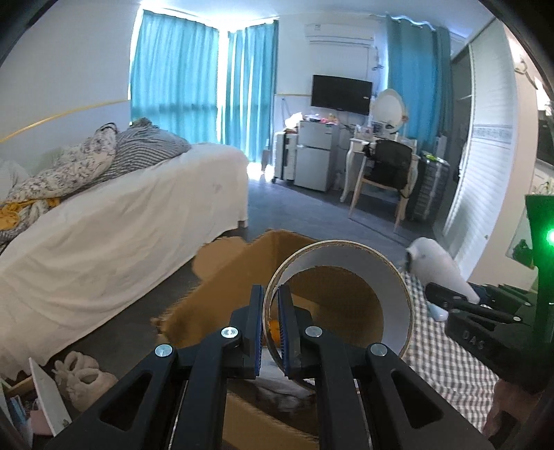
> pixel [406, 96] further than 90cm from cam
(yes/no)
yes
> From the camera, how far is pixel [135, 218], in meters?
0.777m
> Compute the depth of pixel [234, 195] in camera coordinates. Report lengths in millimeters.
1367mm
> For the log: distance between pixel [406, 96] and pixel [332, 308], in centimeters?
255.5cm
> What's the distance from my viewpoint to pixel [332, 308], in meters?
0.412m
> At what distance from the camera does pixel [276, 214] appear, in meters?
1.886m
